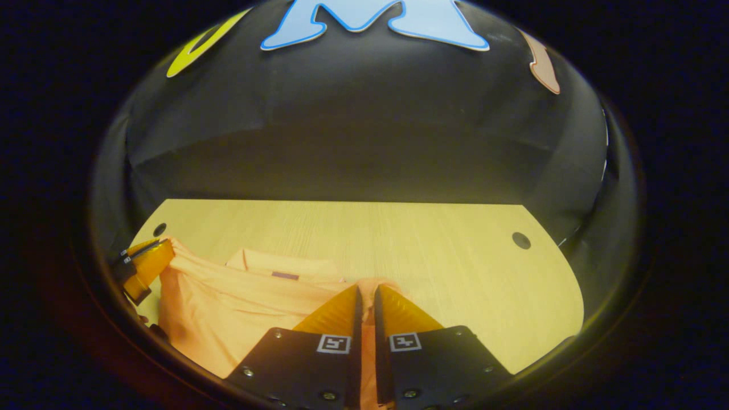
Q1. Has the point at x=388, y=164 got more than 40 centimetres of space between it and the camera?
A1. no

Q2. depth of the point at x=361, y=274
Give it in cm. No need to be exact. Digits only.
A2. 23

Q3. Tell me if the point at x=408, y=216 is nearer to the camera than 44 centimetres.
A3. yes

Q4. Give me the range from the camera to the point at x=406, y=146. Give it in cm. No need to be exact. Digits only.
A4. 27

Q5. What's the 3D distance the point at x=383, y=198 to the point at x=408, y=216, in cm? No need to be exact. Digits only.
A5. 6

Q6. Which has the lower depth value, the point at x=289, y=234 or the point at x=383, y=198?
A6. point at x=289, y=234

